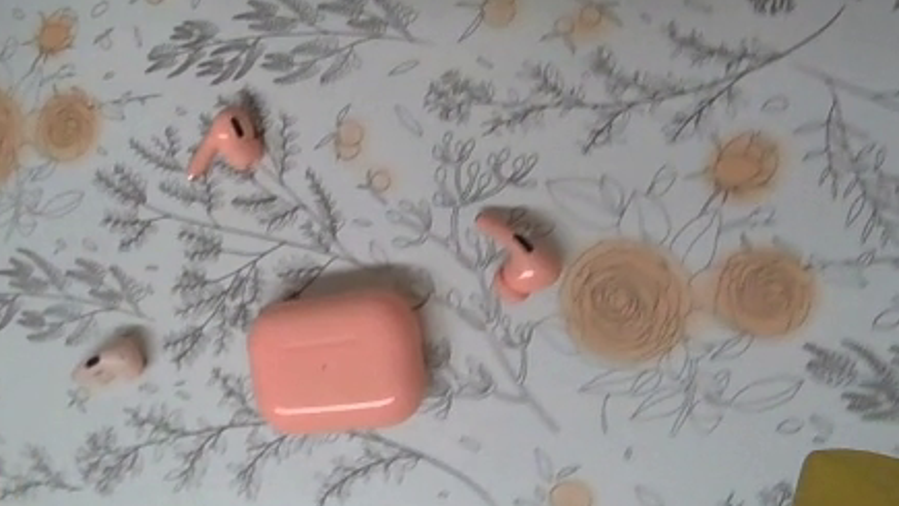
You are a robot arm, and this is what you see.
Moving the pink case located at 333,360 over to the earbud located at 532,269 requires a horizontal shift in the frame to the right.
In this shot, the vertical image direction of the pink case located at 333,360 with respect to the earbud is down.
